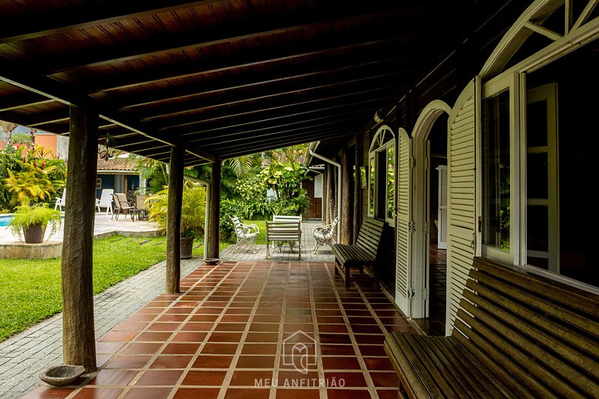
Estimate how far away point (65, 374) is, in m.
2.611
